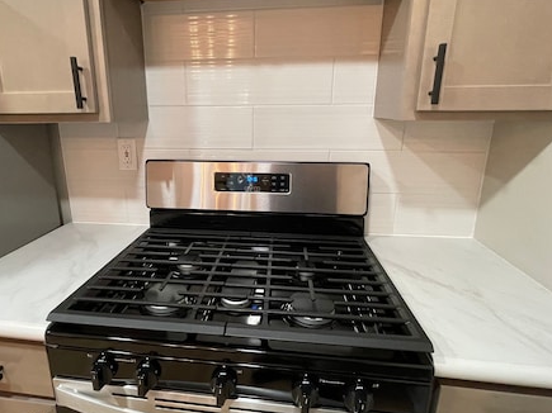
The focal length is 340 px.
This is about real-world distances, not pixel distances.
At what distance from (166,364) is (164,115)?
0.84 metres

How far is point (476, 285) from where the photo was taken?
954mm

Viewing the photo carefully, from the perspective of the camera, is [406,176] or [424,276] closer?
[424,276]

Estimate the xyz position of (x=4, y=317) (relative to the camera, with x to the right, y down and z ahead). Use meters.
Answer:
(-0.61, 0.25, 0.71)

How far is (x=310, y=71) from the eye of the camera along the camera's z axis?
1135mm

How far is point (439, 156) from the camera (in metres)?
1.20

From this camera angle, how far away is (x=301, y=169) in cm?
115

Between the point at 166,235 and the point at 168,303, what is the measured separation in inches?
19.0

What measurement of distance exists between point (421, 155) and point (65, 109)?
1.13m

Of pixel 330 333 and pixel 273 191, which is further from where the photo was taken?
pixel 273 191

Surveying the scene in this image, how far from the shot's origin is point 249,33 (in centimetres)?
110

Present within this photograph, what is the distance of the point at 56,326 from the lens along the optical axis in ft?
2.26

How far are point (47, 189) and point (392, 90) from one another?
1245 mm

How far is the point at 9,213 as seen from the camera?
40.7 inches

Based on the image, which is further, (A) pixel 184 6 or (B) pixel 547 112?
(A) pixel 184 6

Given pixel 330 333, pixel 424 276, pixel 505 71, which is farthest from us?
pixel 424 276

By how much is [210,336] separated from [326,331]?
233 millimetres

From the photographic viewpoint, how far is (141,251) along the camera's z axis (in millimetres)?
1025

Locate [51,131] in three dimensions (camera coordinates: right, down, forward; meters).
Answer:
(-0.86, -0.29, 1.20)

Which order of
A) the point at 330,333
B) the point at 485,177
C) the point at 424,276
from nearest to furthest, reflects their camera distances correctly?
the point at 330,333
the point at 424,276
the point at 485,177

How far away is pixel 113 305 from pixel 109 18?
0.78m

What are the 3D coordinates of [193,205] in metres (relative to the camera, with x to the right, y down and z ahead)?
(-0.30, 0.00, 1.19)

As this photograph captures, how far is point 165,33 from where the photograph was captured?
3.64ft
